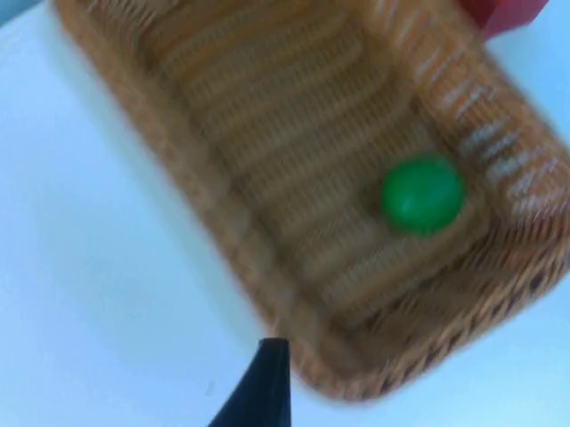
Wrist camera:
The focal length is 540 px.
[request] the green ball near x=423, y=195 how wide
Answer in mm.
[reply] ~52 mm
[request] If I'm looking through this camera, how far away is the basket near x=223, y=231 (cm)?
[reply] ~27.4 cm
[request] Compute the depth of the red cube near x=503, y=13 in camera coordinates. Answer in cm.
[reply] ~34.3 cm
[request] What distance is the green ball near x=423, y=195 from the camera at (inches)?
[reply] ~12.9 in
